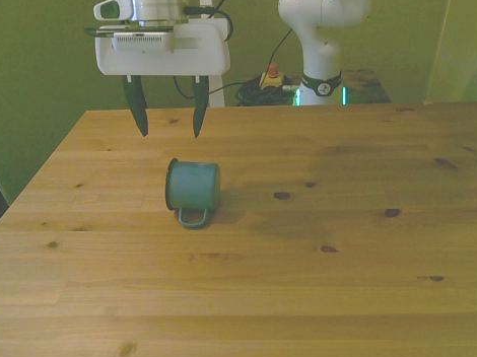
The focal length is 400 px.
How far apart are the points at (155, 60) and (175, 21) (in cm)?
6.4
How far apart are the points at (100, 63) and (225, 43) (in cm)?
19.2
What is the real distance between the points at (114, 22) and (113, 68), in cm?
6.9
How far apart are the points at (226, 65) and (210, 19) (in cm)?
6.8
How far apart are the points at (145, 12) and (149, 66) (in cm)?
8.2
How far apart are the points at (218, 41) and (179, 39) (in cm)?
5.9
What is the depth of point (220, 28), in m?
0.563
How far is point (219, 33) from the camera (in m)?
0.556
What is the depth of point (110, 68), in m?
0.596
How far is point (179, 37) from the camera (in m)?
0.566
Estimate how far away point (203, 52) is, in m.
0.564
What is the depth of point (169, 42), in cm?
57.0
